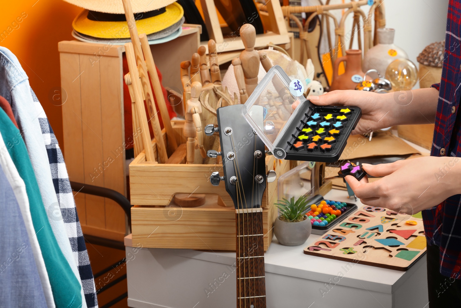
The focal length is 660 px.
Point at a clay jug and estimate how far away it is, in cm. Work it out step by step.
Pixel: (349, 71)
Opposite edges: (338, 89), (358, 49)
Apparent span = sqrt((358 - 338)^2 + (89 - 49)^2) = 45 px
True span ≈ 15.2 cm
Distance from the camera = focal length * true span / apparent span = 660 * 15.2 / 45 = 222.9 cm
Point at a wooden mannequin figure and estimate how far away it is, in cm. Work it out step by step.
Pixel: (194, 123)
Opposite edges: (193, 162), (194, 82)
Apparent span = sqrt((194 - 193)^2 + (162 - 82)^2) = 80 px
True span ≈ 18.9 cm
Distance from the camera = focal length * true span / apparent span = 660 * 18.9 / 80 = 155.9 cm
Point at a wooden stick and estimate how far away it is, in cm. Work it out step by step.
Pixel: (139, 102)
Opposite edges: (128, 43), (151, 161)
Apparent span = sqrt((151 - 128)^2 + (161 - 43)^2) = 120 px
True span ≈ 29.0 cm
Distance from the camera = focal length * true span / apparent span = 660 * 29.0 / 120 = 159.5 cm
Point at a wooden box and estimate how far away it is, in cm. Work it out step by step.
Pixel: (105, 120)
Opposite edges: (83, 231), (122, 44)
Apparent span = sqrt((122 - 83)^2 + (231 - 44)^2) = 191 px
True span ≈ 54.7 cm
Distance from the camera = focal length * true span / apparent span = 660 * 54.7 / 191 = 189.0 cm
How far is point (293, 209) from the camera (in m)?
1.629
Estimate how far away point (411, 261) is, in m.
1.531
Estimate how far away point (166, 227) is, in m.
1.610
